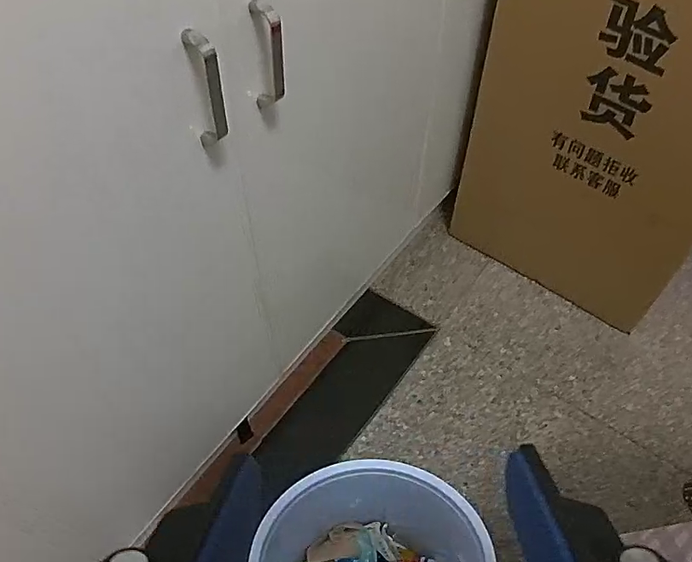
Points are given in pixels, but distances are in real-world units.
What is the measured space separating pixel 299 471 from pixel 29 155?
62.2 cm

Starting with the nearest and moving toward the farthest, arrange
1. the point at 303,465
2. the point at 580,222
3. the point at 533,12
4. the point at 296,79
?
the point at 296,79 → the point at 533,12 → the point at 303,465 → the point at 580,222

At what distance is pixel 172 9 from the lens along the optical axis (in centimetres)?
31.3

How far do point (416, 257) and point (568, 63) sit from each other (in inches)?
19.04

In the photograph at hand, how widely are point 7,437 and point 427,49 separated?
2.118 feet

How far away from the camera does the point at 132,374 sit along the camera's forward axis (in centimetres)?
47.2

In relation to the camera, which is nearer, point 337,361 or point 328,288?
point 328,288

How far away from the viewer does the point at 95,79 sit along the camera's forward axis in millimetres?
293

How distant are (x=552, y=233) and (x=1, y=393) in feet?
2.849

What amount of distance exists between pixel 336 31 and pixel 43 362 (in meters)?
0.397

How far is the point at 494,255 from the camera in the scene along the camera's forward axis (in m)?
1.023

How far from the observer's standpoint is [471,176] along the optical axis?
936 millimetres

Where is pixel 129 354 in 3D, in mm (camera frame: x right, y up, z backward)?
(-202, -65, -456)

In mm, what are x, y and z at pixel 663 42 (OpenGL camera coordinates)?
(416, 333, -560)

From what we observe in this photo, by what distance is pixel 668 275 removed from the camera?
2.597ft

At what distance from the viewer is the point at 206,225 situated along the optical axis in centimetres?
46.9

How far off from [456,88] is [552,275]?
406 mm

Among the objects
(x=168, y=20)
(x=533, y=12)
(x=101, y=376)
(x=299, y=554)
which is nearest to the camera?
(x=168, y=20)

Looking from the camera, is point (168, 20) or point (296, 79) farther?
point (296, 79)

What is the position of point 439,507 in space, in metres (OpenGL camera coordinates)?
(0.098, -0.239, -0.513)

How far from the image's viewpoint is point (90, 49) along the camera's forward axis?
0.277 m

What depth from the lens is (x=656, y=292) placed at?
82.7cm

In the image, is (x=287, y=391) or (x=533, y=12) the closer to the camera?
(x=533, y=12)
